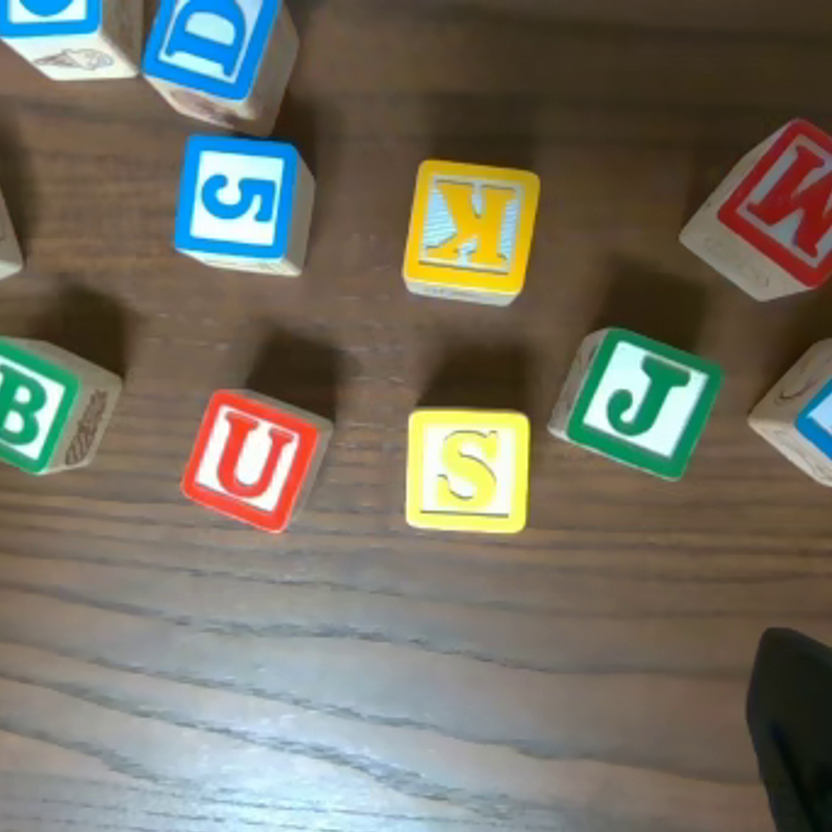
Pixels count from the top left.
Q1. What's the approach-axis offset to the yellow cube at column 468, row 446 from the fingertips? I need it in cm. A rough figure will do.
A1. about 11 centimeters

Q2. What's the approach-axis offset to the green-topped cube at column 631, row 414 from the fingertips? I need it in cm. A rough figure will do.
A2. about 10 centimeters

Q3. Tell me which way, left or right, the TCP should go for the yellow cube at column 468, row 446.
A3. right

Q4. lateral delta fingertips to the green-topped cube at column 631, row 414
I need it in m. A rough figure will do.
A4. right: 0.07 meters

